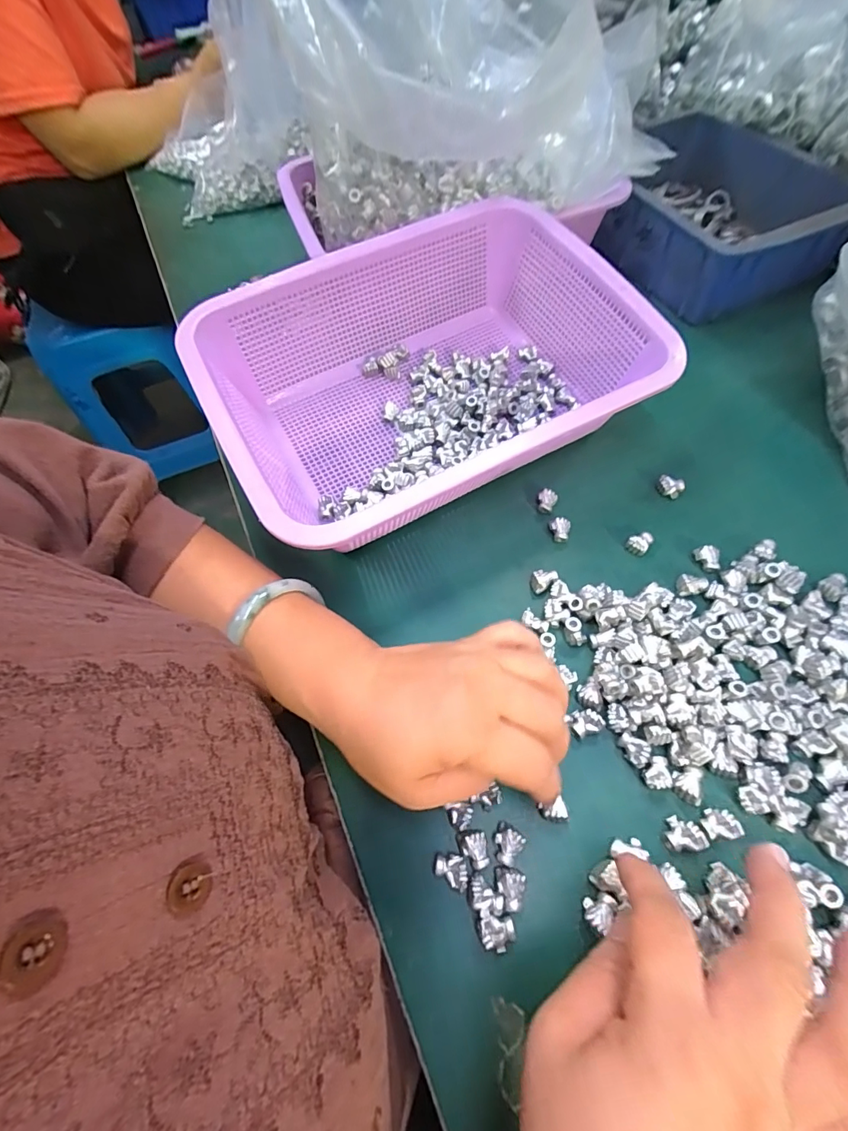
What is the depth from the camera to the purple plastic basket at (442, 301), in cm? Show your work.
Edges: (223, 456), (606, 262)
Physical size parallel to the image plane ≈ 32.6 cm
Size in the image = √((606 - 223)² + (456 - 262)²) = 429 px
Focal length ≈ 460 px
Distance = focal length · physical size / size in the image = 460 · 32.6 / 429 = 35.0 cm
